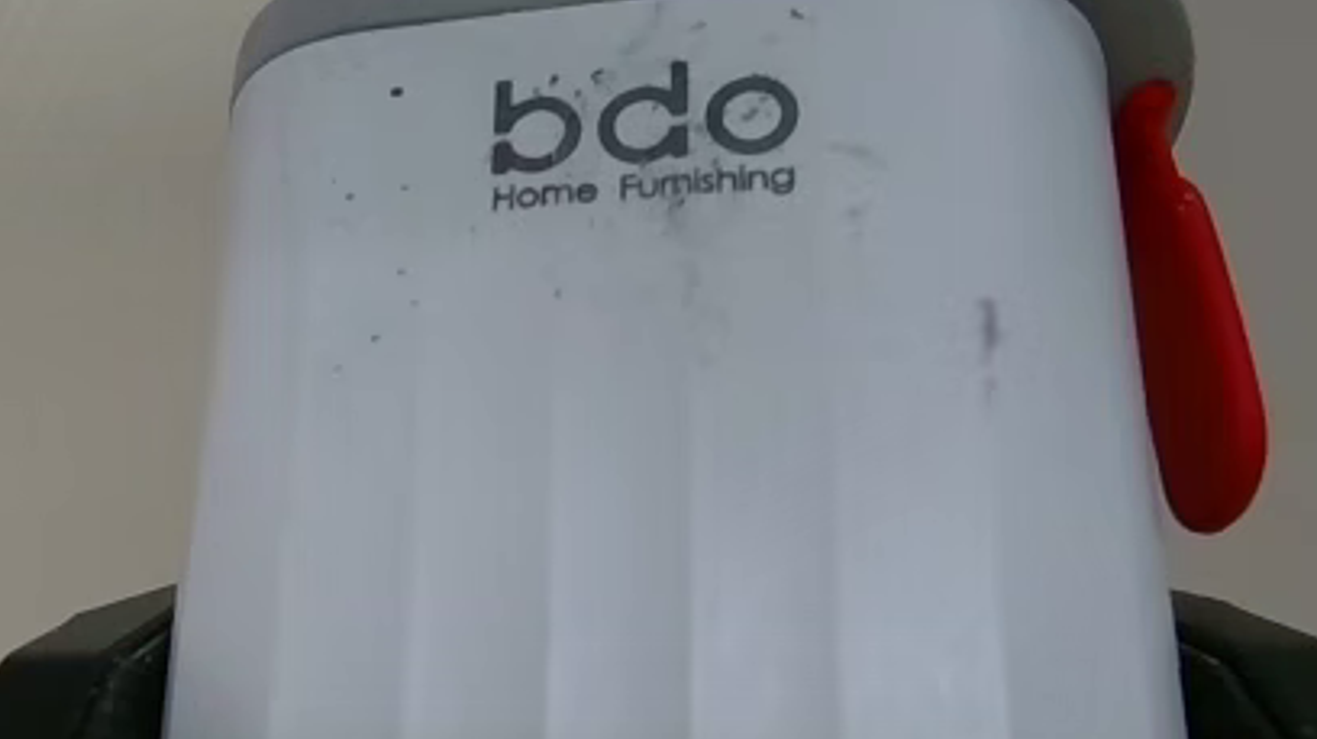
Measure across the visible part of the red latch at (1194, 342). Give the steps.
True span ≈ 3.3 cm
Edges: (1151, 81), (1225, 527)
Span in the image = sqrt((1225 - 1151)^2 + (527 - 81)^2) = 452 px
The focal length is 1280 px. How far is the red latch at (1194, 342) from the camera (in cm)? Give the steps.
Depth = focal length * true span / span in the image = 1280 * 3.3 / 452 = 9.3 cm
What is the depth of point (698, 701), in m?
0.067
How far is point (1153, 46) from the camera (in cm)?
9.0
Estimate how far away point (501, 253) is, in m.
0.080
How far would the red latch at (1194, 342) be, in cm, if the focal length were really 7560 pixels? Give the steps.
Depth = focal length * true span / span in the image = 7560 * 3.3 / 452 = 55.2 cm
